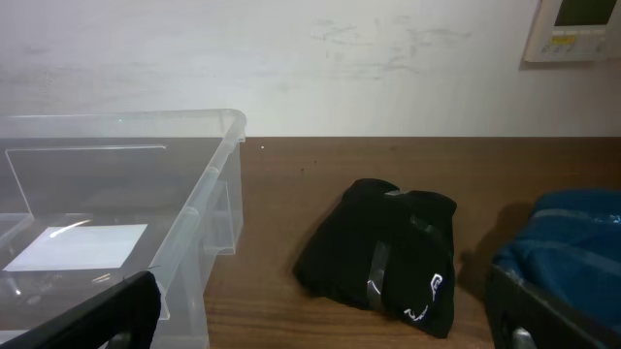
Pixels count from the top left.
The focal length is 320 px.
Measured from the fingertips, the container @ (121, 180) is 37.4 cm away.
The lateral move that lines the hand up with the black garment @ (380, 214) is 7.2 cm to the right.
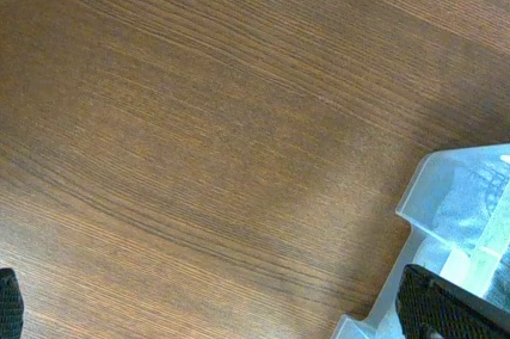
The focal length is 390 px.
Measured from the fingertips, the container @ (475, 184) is 26.6 cm away.
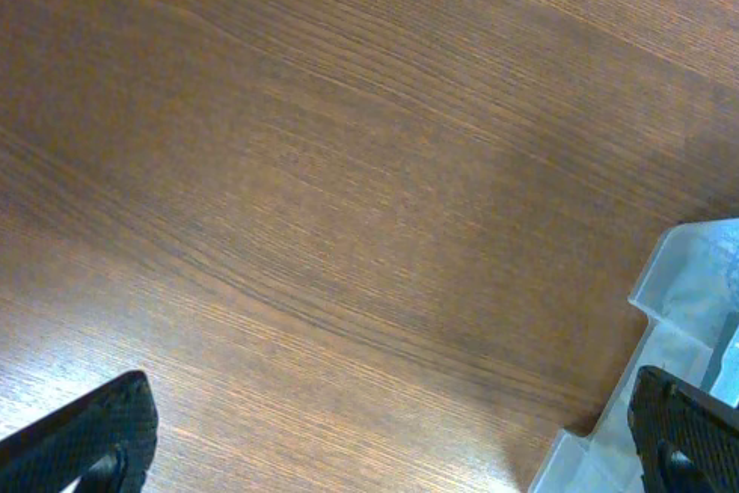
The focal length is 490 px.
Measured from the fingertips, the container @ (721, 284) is 26.6 cm away.
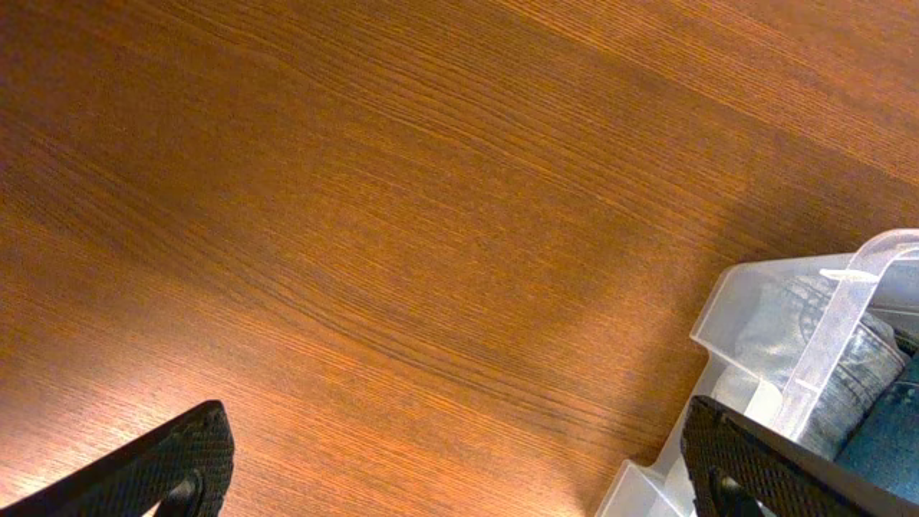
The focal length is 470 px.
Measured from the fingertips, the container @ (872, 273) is 22.3 cm away.
